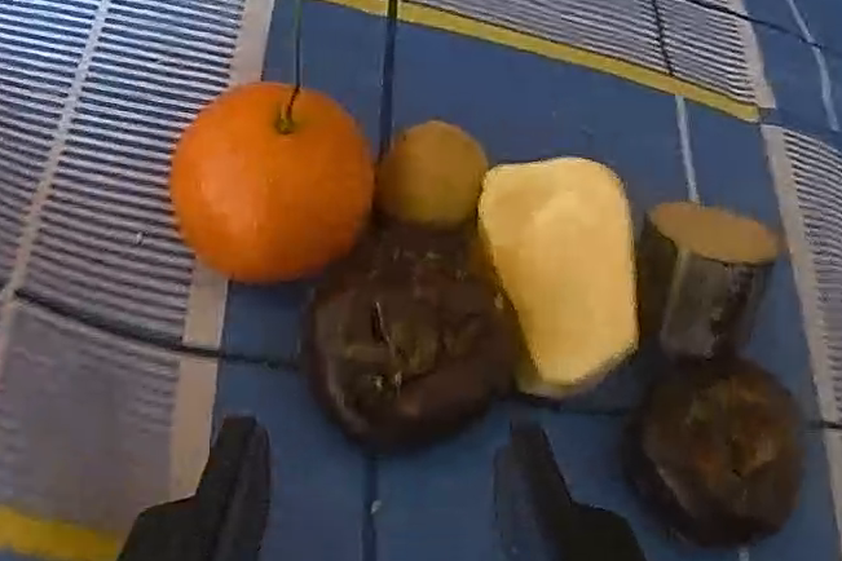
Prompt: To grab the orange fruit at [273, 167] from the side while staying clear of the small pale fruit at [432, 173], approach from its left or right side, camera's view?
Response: left

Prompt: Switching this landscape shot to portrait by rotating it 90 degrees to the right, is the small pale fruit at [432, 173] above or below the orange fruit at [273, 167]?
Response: below

